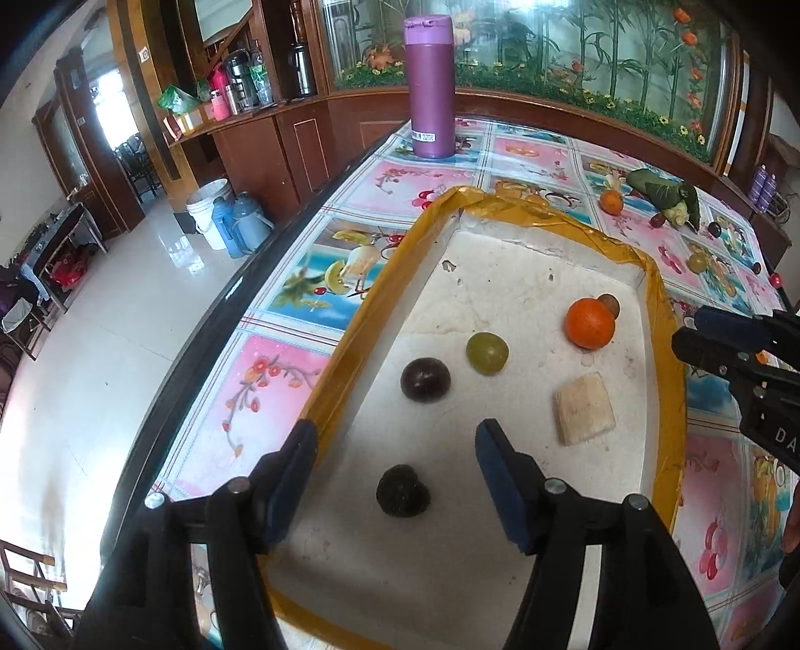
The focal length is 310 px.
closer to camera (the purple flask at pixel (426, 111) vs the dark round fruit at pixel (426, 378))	the dark round fruit
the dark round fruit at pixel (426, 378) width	1.1 inches
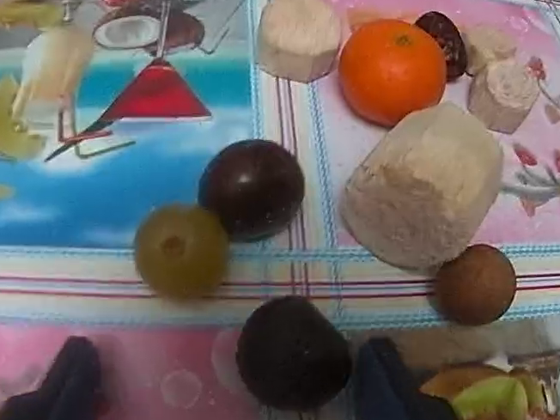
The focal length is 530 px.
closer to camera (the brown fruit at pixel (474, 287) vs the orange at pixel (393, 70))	the brown fruit
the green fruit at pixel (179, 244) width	0.8 inches
